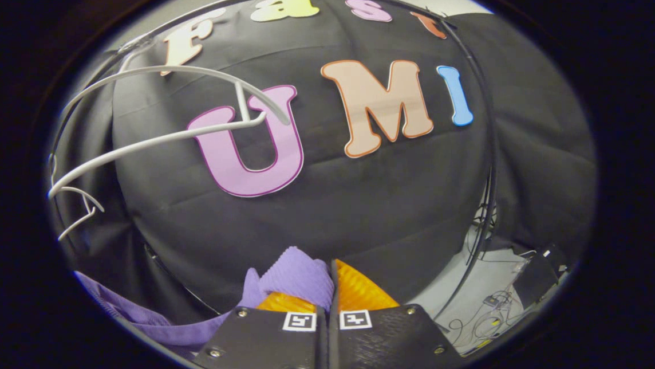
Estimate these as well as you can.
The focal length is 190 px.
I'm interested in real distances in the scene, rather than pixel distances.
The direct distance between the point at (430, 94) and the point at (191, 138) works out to 74.8 cm.
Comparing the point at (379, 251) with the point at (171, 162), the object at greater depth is the point at (379, 251).
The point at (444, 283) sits 84.1 cm from the camera.
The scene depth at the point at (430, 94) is 48.3 cm.
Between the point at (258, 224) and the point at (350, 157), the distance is 32.7 cm.
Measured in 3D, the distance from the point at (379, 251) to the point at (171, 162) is 70.6 cm.
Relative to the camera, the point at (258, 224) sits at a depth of 47.4 cm.
